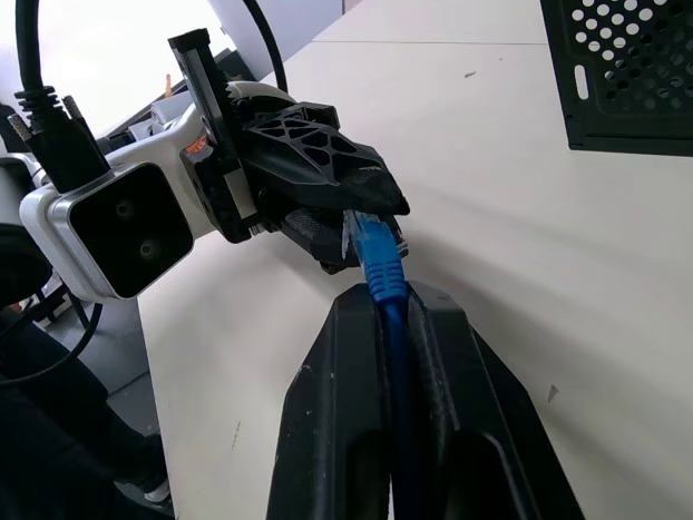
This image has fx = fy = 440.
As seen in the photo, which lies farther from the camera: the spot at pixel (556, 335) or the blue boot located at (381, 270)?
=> the spot at pixel (556, 335)
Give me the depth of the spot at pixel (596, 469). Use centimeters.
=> 14.5 cm
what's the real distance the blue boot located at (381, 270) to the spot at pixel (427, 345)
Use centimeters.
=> 2.3 cm
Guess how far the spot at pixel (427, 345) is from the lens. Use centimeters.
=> 7.0 cm
